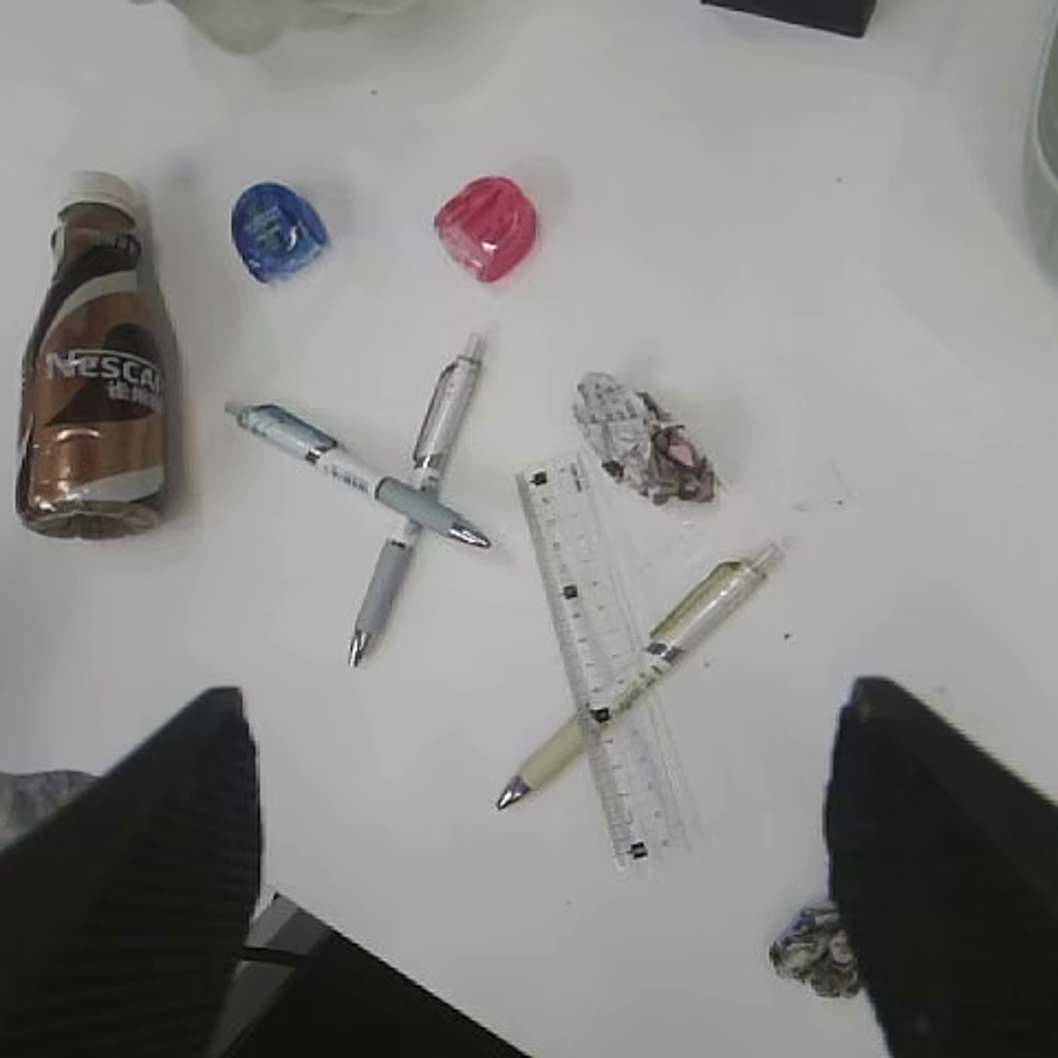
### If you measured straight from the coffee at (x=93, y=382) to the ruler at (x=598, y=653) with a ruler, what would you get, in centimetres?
~24.1 cm

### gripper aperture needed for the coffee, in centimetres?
~6.7 cm

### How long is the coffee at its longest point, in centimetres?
~17.1 cm

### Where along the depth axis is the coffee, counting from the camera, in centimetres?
~46.0 cm

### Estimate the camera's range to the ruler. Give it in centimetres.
~42.8 cm

